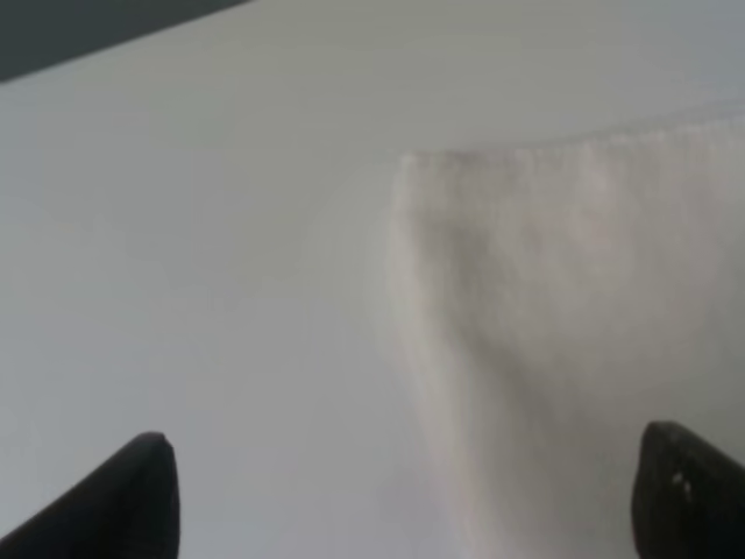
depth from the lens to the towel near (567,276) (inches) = 8.8
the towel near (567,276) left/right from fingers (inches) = right 2.2
